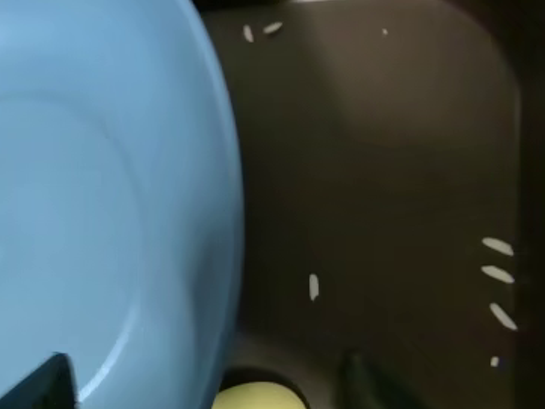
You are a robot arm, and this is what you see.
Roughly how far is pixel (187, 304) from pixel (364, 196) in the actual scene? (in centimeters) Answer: My estimate is 5.6 centimeters.
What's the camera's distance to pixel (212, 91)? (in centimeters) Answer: It's 9.8 centimeters away.
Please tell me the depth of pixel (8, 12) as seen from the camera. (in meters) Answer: Looks like 0.150 meters.
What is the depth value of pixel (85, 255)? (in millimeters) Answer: Somewhere near 150 millimeters.
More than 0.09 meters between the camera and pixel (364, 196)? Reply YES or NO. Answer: YES
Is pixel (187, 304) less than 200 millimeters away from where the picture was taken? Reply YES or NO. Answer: YES
